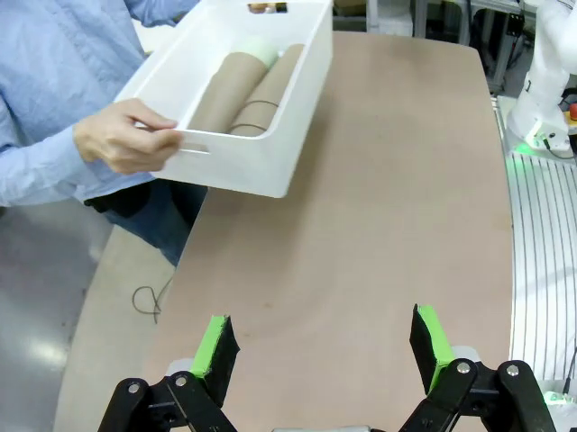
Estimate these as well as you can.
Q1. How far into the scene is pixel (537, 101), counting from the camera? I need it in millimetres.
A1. 634 mm

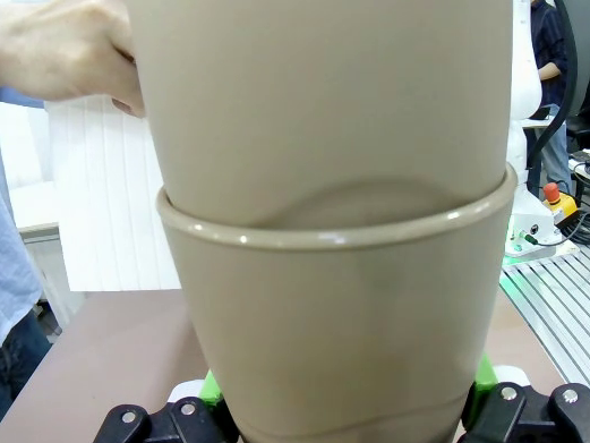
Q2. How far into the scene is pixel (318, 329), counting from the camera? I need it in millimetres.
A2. 68 mm

